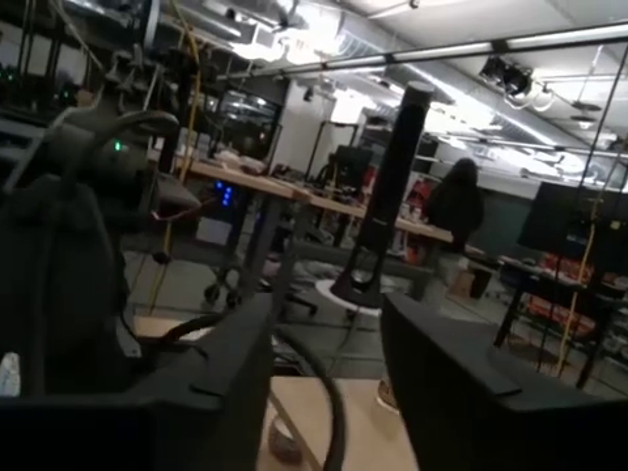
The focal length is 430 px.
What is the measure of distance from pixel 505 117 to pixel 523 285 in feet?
9.645

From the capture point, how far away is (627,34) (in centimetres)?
254.7

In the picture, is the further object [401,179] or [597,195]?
[597,195]

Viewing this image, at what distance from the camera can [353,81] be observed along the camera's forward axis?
17.005 ft

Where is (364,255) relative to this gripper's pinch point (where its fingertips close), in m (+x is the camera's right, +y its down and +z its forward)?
(0.221, 0.073, 1.836)

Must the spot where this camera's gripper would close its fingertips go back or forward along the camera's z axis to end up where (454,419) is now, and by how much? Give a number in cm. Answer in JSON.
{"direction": "back", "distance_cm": 4.0}

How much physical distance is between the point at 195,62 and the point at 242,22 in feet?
12.923

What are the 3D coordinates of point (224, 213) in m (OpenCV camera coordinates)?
(-0.641, -0.154, 2.991)

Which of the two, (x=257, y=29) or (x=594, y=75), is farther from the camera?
(x=257, y=29)

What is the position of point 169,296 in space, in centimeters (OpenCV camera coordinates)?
(-98.6, 41.4, 283.0)

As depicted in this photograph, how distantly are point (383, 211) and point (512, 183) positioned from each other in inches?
152.74

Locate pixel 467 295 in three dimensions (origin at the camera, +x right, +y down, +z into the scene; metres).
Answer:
(2.037, 0.794, 5.782)

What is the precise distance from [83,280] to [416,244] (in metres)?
3.280

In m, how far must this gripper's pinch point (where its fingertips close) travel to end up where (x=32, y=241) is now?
0.153

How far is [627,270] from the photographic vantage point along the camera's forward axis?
6.922 feet

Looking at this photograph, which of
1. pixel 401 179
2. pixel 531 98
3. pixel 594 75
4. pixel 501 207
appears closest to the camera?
pixel 401 179

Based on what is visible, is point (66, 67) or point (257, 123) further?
point (257, 123)

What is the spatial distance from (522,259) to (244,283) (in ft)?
5.792

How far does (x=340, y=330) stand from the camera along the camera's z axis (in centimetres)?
331.2

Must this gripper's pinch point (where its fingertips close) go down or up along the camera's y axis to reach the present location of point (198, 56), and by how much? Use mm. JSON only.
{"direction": "up", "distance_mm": 549}

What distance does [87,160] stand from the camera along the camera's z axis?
0.258m

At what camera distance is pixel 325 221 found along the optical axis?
2.906m

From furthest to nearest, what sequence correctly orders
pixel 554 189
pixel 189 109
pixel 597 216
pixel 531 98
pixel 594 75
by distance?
pixel 531 98
pixel 594 75
pixel 554 189
pixel 597 216
pixel 189 109

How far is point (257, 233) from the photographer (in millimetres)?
2730

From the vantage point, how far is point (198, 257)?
2755mm

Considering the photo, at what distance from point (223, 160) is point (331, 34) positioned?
2.581m

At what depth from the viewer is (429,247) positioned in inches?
130.56
